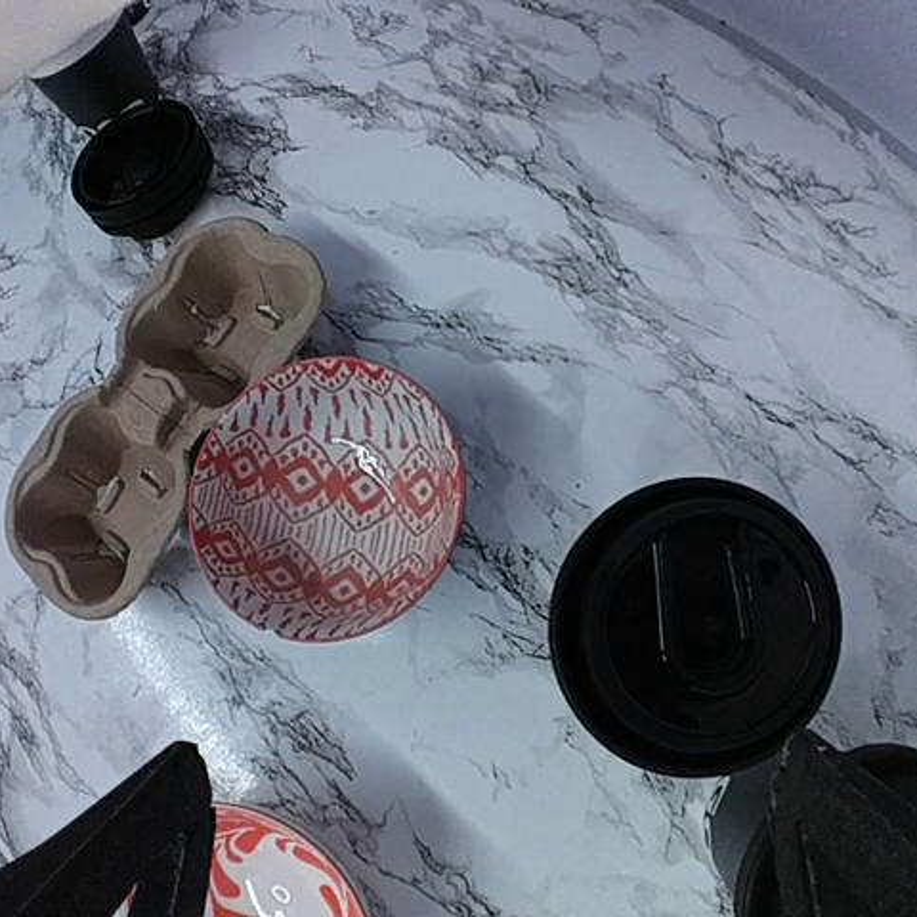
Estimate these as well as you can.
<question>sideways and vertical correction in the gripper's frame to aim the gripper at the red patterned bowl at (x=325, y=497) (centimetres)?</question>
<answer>7.6 cm left, 6.3 cm down</answer>
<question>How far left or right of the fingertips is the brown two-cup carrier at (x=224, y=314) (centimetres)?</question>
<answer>14.4 cm left</answer>
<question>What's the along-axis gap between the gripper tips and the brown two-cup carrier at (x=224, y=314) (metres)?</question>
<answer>0.277 m</answer>
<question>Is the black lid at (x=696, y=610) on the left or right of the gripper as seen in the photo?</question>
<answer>right</answer>
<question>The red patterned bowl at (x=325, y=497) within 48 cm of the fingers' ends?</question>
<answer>yes</answer>
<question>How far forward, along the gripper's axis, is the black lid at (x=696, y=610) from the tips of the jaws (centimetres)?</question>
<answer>7.3 cm</answer>
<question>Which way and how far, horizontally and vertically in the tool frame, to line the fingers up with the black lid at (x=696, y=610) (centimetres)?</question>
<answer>5.6 cm right, 2.5 cm down</answer>
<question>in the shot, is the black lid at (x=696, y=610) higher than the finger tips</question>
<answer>yes</answer>
